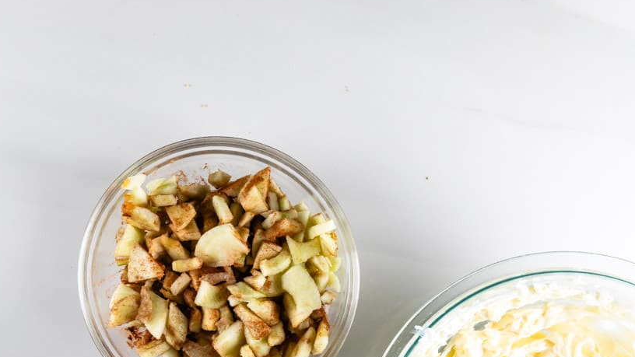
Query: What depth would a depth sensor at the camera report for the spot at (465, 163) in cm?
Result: That's 47.0cm.
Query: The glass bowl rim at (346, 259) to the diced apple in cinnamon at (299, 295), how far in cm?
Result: Close to 4.3cm.
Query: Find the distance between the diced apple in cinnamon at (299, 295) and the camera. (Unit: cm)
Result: That's 41.4cm.
